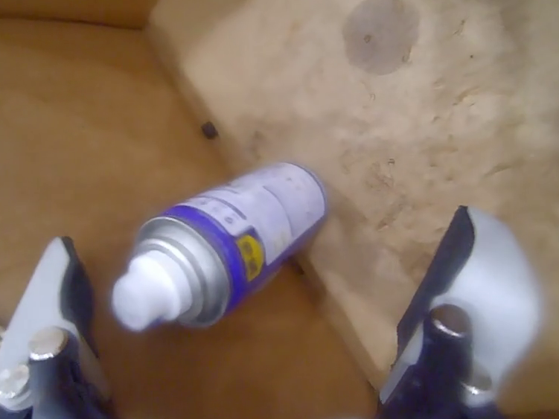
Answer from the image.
1. How broad is the blue spray can?
The blue spray can is roughly 4 cm across.
2. 1 cm of clearance, enough for the white cap?
No
